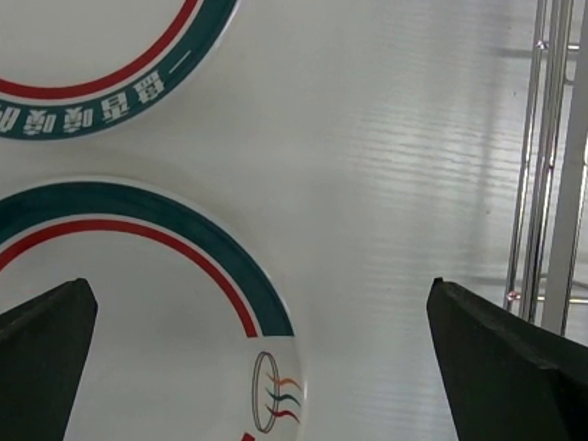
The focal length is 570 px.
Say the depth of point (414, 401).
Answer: 284 mm
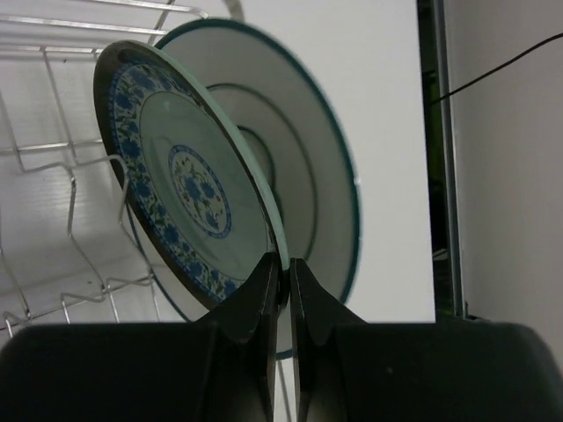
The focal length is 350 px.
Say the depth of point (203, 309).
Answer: 229 mm
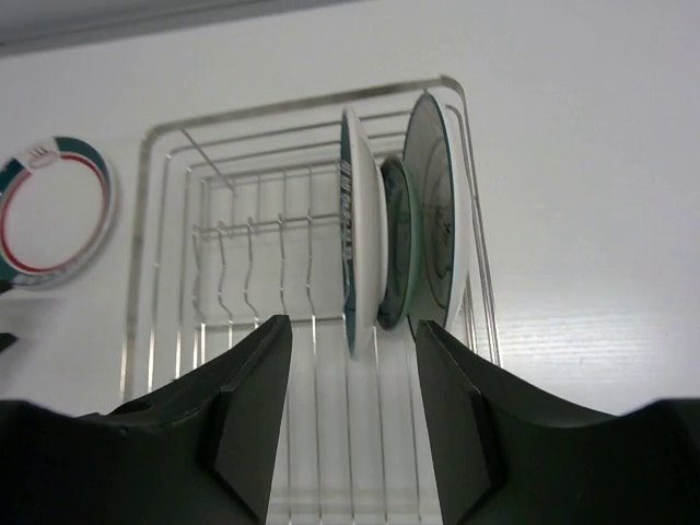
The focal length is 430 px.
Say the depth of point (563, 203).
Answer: 429 mm
